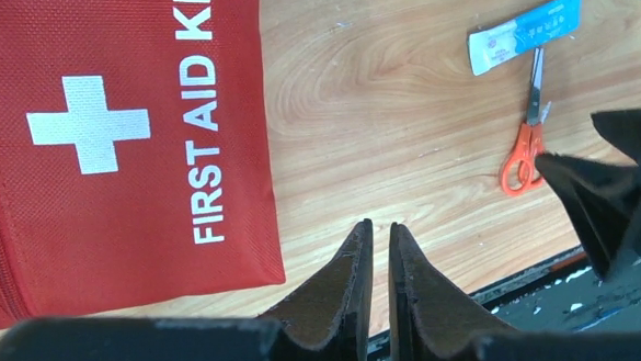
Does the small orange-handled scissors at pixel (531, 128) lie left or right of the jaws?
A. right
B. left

A.

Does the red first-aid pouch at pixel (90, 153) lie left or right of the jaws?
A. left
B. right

A.

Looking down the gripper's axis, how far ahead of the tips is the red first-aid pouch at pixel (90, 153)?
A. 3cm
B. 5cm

A.

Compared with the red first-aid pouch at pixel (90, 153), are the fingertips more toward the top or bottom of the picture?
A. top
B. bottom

B.

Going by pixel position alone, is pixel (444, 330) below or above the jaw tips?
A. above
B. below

B.

